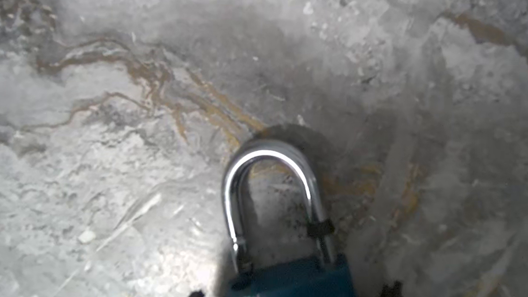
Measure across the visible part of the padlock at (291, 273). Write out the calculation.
Physical size ≈ 3.6 cm
Edge pixels: (227, 290), (345, 259)
Apparent size = √((345 - 227)² + (290 - 259)²) = 122 px
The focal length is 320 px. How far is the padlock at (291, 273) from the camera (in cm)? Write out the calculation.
Depth = focal length × physical size / apparent size = 320 × 3.6 / 122 = 9.4 cm
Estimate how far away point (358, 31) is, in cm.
9.2
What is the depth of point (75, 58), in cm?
10.4
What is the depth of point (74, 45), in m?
0.104
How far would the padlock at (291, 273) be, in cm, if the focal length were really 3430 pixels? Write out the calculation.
Depth = focal length × physical size / apparent size = 3430 × 3.6 / 122 = 101.2 cm
